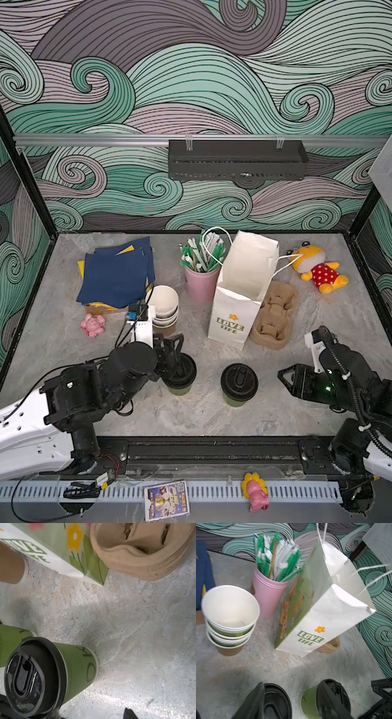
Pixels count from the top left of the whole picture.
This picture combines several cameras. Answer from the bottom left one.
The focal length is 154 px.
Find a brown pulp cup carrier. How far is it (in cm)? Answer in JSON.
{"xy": [144, 537], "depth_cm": 19.0}
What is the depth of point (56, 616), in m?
0.313
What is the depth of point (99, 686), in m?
0.254
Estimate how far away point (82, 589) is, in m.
0.282
